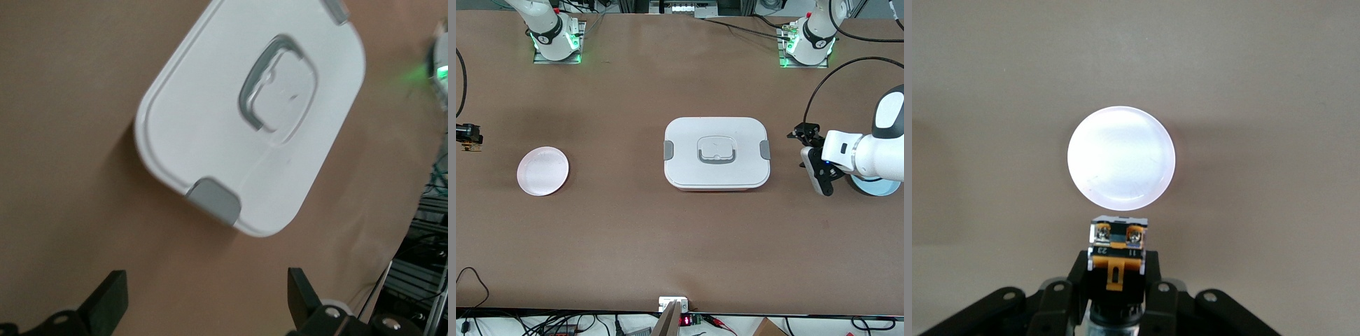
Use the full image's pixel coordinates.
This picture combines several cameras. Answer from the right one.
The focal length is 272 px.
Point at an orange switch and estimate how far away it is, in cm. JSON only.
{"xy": [1117, 252], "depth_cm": 13.4}
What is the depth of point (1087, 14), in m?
0.42
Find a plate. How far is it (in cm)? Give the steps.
Pixel: (1121, 157)
Endpoints: (1067, 158), (1175, 158)
Span in pixels = 1175 − 1067 = 108 px
Physical span ≈ 18.7 cm
Distance from the camera = focal length × physical span / span in pixels = 272 × 18.7 / 108 = 47.1 cm
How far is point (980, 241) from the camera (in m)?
0.55
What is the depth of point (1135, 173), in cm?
48.4
